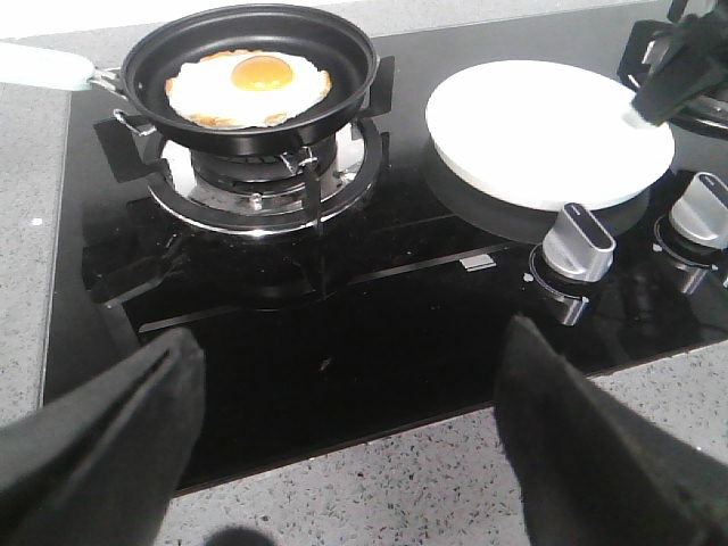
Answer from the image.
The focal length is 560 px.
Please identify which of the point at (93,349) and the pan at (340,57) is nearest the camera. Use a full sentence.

Of the point at (93,349) and the pan at (340,57), the lower depth value goes to the point at (93,349).

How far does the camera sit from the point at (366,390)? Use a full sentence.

Along the camera's viewing axis, the point at (366,390) is 29.6 centimeters out.

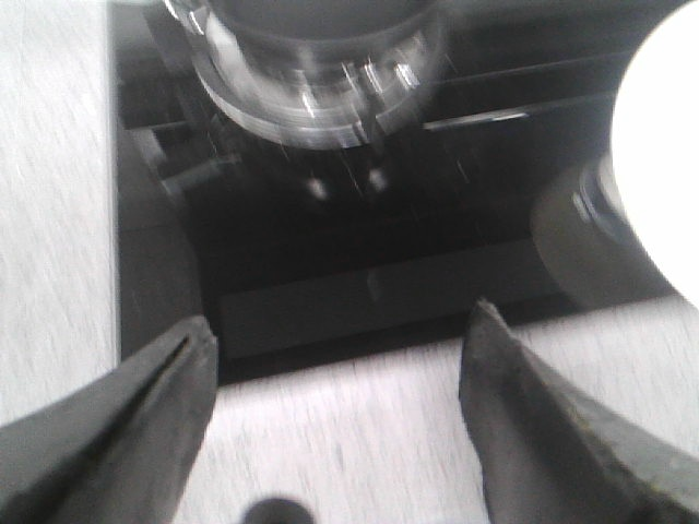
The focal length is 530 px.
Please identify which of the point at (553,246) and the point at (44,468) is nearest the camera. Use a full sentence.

Of the point at (553,246) and the point at (44,468), the lower depth value goes to the point at (44,468).

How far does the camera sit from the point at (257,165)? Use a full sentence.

Along the camera's viewing axis, the point at (257,165) is 34.7 centimeters out.

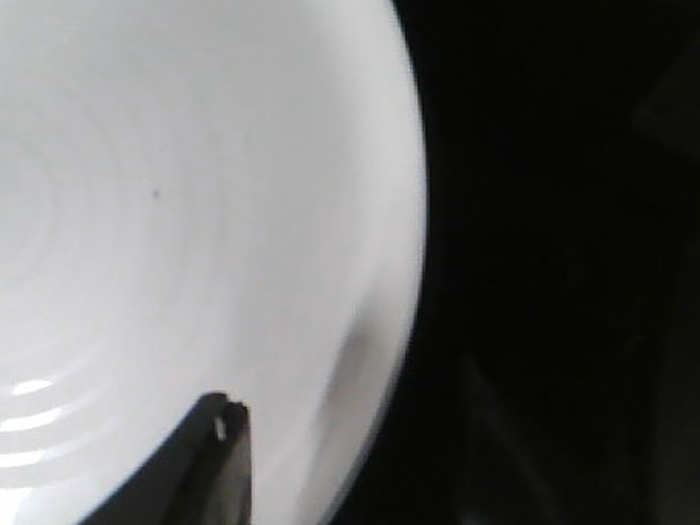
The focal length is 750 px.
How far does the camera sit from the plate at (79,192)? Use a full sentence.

Along the camera's viewing axis, the plate at (79,192) is 15.2 centimeters out.

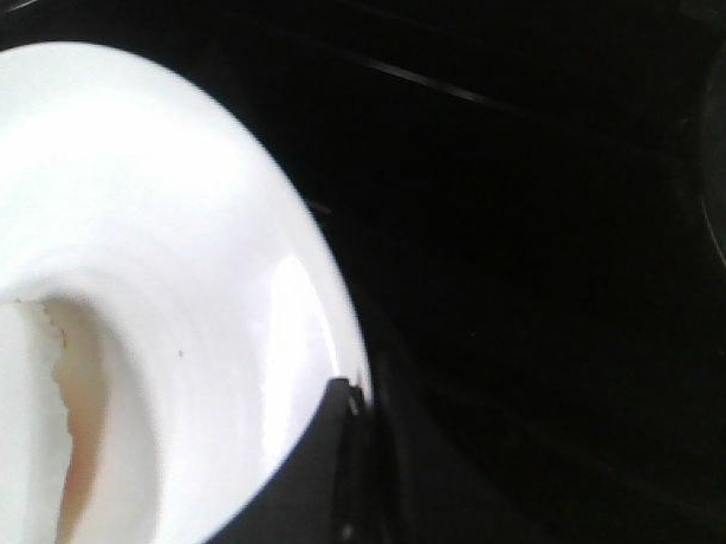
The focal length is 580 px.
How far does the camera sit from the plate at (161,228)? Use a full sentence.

Along the camera's viewing axis, the plate at (161,228) is 15.0 centimeters out.

